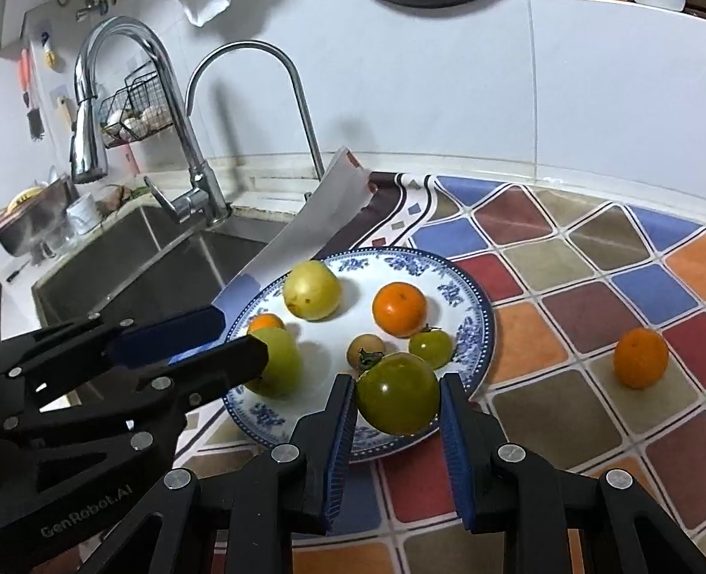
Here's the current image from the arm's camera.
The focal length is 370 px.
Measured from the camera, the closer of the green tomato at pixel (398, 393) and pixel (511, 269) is the green tomato at pixel (398, 393).
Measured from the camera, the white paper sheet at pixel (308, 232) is 397 mm away.
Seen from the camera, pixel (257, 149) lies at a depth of 578 mm.
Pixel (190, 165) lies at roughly 535 mm from the camera.
